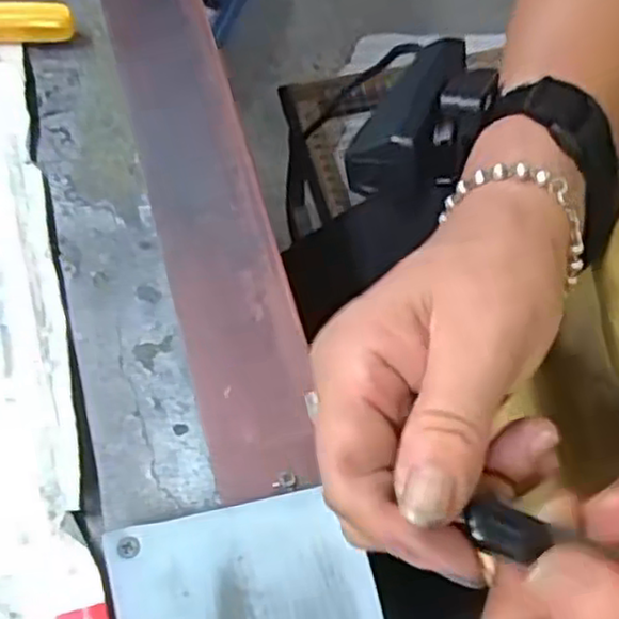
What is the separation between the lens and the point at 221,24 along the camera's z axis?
4.126 feet

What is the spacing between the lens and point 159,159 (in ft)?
1.179

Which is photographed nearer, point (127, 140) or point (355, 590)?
point (355, 590)

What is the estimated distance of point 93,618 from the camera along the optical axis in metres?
0.263

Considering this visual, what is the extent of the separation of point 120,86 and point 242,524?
0.217 meters

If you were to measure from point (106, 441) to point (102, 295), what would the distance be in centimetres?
6.6

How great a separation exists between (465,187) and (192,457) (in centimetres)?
14.3

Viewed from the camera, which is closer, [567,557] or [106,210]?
[567,557]

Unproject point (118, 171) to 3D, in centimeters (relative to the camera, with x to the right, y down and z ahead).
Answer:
(-8.7, -6.0, 36.0)

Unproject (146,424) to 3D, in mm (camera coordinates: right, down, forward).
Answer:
(-66, 47, 303)

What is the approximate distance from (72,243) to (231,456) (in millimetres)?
121

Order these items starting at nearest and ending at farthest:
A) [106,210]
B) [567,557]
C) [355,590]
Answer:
[567,557] < [355,590] < [106,210]

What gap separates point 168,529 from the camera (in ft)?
0.904

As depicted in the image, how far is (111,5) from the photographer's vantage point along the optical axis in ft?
1.318

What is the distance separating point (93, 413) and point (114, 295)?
0.177 ft

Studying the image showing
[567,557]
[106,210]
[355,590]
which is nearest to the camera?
[567,557]

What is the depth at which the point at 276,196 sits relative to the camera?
1182 mm

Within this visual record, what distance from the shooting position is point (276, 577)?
0.870 ft

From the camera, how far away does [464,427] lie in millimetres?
201

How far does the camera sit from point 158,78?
1.218ft

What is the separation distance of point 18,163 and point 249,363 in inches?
5.62

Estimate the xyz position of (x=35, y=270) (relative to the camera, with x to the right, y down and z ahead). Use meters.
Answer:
(-0.116, -0.015, 0.330)

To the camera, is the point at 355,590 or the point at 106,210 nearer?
the point at 355,590
